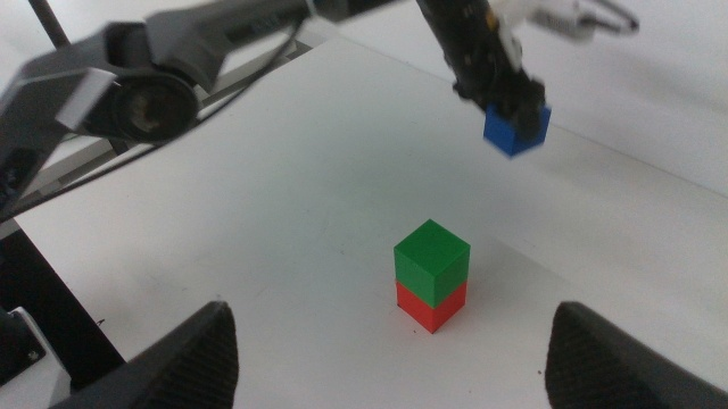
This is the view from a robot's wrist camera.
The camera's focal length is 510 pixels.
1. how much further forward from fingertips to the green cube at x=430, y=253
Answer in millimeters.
~312 millimeters
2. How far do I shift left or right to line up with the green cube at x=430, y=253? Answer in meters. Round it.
right: 0.05 meters
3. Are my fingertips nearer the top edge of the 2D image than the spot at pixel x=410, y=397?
yes
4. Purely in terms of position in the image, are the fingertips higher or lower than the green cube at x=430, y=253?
lower
